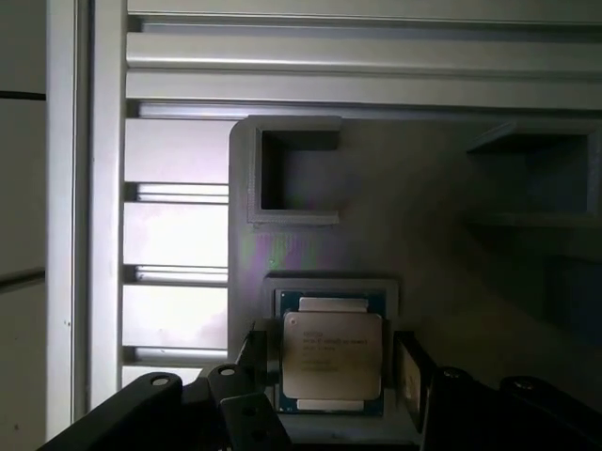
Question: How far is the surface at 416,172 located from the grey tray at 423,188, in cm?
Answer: 0.8 cm.

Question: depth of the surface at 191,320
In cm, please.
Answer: 17.8 cm.

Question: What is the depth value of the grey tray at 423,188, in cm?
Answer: 16.8 cm.

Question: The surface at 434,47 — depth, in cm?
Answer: 17.3 cm.

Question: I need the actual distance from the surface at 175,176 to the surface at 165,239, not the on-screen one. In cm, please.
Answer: 3.0 cm.

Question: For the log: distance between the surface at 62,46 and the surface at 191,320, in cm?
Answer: 14.3 cm.

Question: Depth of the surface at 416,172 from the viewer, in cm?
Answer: 16.8 cm.

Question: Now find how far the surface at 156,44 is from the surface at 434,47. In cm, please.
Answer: 13.0 cm.

